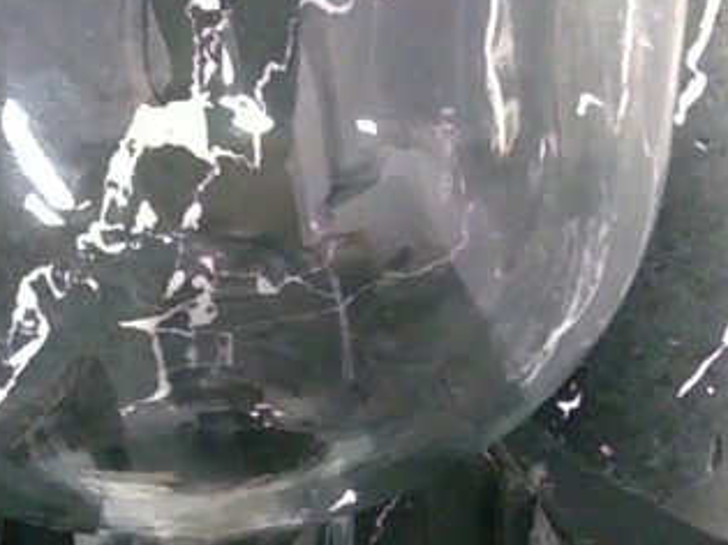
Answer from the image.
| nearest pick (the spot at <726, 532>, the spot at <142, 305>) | the spot at <142, 305> |
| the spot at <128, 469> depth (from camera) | 74 millimetres |
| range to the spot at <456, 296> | 76 millimetres |
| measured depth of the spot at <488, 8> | 68 millimetres |
